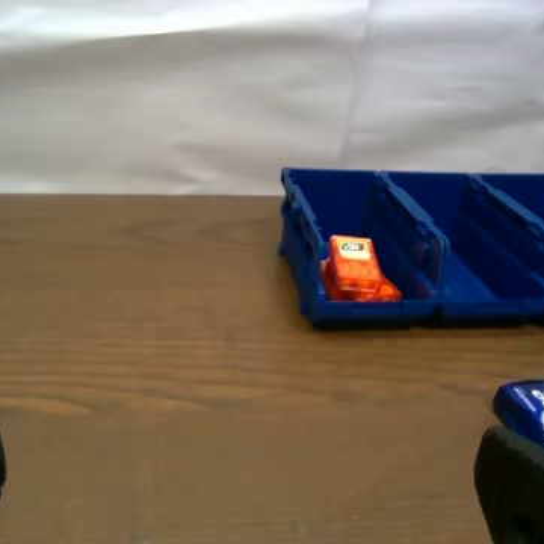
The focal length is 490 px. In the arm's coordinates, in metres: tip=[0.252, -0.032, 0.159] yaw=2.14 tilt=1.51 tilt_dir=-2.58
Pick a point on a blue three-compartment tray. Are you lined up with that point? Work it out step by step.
Blue three-compartment tray: pixel (503, 247)
Spot straight below the gripper: below the picture
Offset right in the picture ≈ 0.235 m
Offset up in the picture ≈ 0.340 m
Picture right, in the arm's axes = (cos(yaw), sin(yaw)) = (cos(2.14), sin(2.14)) = (-0.539, 0.842)
Picture up, in the arm's axes = (-sin(yaw), cos(yaw)) = (-0.842, -0.539)
Move = offset right × picture right + offset up × picture up = 0.235 × (-0.539, 0.842) + 0.340 × (-0.842, -0.539) = (-0.413, 0.015) m
Target = tip + move = (0.252, -0.032) + (-0.413, 0.015) = (-0.161, -0.017) m
Length of the move = √((-0.413)² + 0.015²) = 0.413 m
Lined up (within 0.02 m)? 0.413 ≥ 0.02, so no
